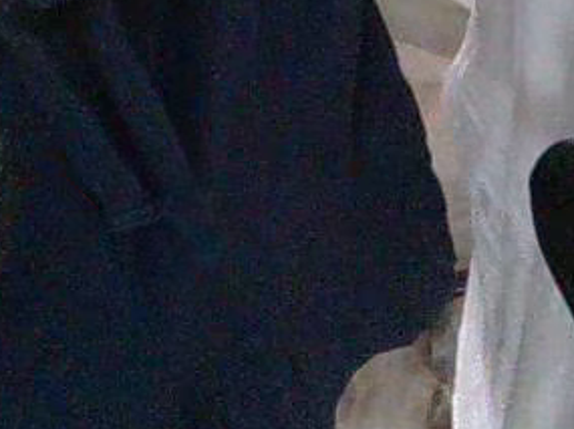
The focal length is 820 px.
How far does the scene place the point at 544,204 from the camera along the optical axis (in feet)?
0.340

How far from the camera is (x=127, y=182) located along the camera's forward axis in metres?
0.189

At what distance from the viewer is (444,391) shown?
0.835 metres

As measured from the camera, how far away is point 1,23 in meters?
0.151

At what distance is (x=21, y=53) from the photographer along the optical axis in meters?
0.160
